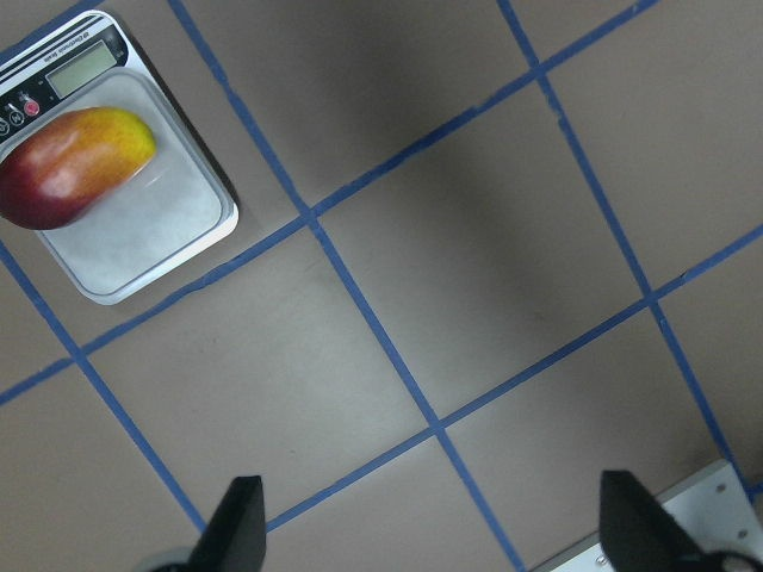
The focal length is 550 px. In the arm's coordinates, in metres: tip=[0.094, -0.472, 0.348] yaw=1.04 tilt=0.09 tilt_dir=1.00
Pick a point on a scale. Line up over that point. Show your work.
Scale: at (173, 209)
Going straight down, the gripper lands at: (367, 306)
Gap right in the image: about -0.157 m
Gap up in the image: about 0.091 m
Image right, in the arm's axes = (cos(yaw), sin(yaw)) = (cos(1.04), sin(1.04)) = (0.506, 0.862)
Image up, in the arm's axes = (-sin(yaw), cos(yaw)) = (-0.862, 0.506)
Move = gap right * image right + gap up * image up = -0.157 * (0.506, 0.862) + 0.091 * (-0.862, 0.506) = (-0.158, -0.089) m
New position = tip + move = (0.094, -0.472) + (-0.158, -0.089) = (-0.064, -0.561) m
Length of the move = sqrt((-0.158)^2 + (-0.089)^2) = 0.181 m
Already lined up (within 0.02 m)? 0.181 >= 0.02, so no
